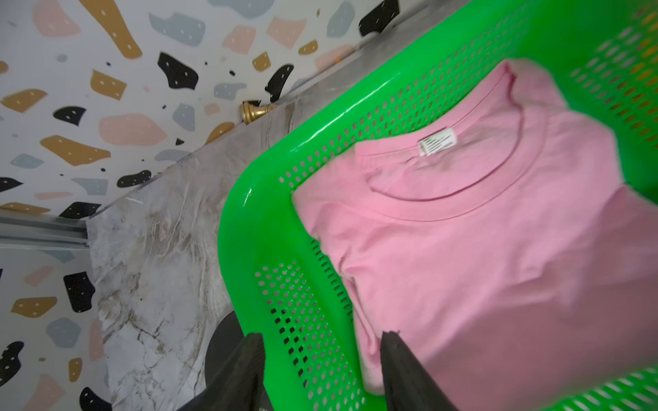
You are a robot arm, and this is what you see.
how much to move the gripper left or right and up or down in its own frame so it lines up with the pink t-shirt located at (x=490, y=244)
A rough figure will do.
140mm to the right, then 24mm down
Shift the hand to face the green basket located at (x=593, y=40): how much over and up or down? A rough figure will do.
203mm to the right, then 118mm up
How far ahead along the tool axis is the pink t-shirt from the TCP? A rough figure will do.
100mm
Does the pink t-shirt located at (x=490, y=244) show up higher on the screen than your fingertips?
yes
